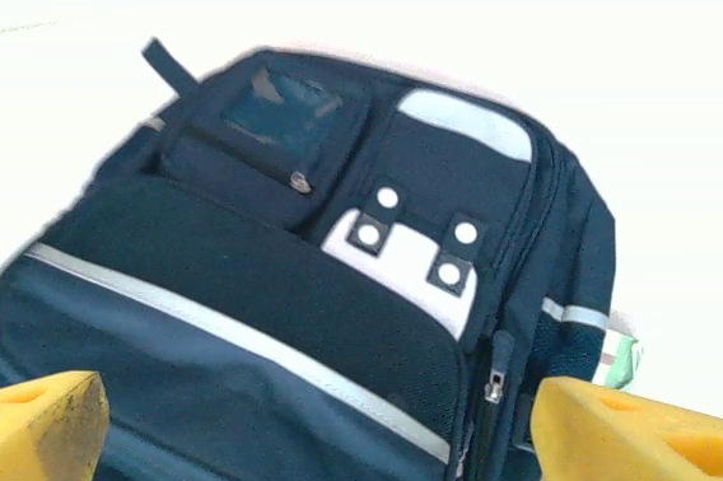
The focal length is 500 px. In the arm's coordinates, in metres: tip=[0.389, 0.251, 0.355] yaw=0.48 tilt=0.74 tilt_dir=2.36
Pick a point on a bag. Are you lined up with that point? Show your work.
Bag: at (325, 276)
Spot straight below the gripper: (407, 359)
Gap right in the picture ~ -0.047 m
Gap up in the picture ~ 0.045 m
Picture right, in the arm's axes = (cos(yaw), sin(yaw)) = (cos(0.48), sin(0.48)) = (0.887, 0.462)
Picture up, in the arm's axes = (-sin(yaw), cos(yaw)) = (-0.462, 0.887)
Move = gap right * picture right + gap up * picture up = -0.047 * (0.887, 0.462) + 0.045 * (-0.462, 0.887) = (-0.062, 0.018) m
Target = tip + move = (0.389, 0.251) + (-0.062, 0.018) = (0.327, 0.269) m
Length of the move = sqrt((-0.062)**2 + 0.018**2) = 0.065 m
Lined up (within 0.02 m)? 0.065 >= 0.02, so no
